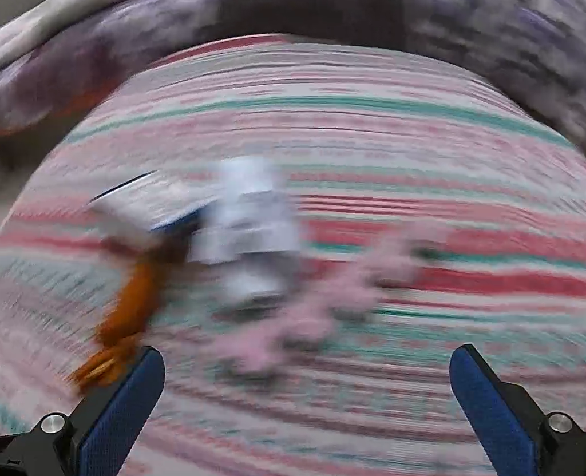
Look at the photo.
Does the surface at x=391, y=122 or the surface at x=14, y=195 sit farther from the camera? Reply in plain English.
Ranking the surface at x=391, y=122 and the surface at x=14, y=195 by depth, the farther comes out as the surface at x=14, y=195.
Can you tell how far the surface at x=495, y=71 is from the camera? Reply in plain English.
In camera coordinates, the surface at x=495, y=71 has a depth of 332 mm.
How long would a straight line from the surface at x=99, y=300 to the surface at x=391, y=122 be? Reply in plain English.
The estimated distance from the surface at x=391, y=122 to the surface at x=99, y=300 is 257 mm.
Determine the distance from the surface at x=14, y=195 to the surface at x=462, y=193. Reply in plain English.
The surface at x=14, y=195 and the surface at x=462, y=193 sit about 1273 mm from each other.
